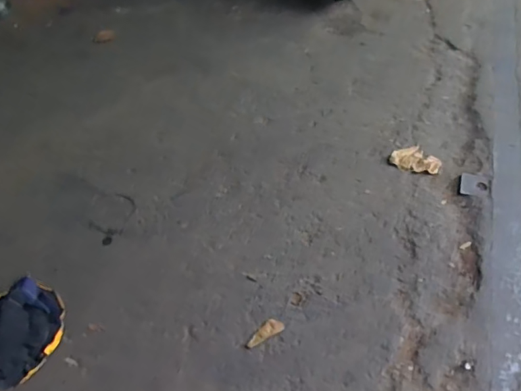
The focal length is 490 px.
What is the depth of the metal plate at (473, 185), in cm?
87.4
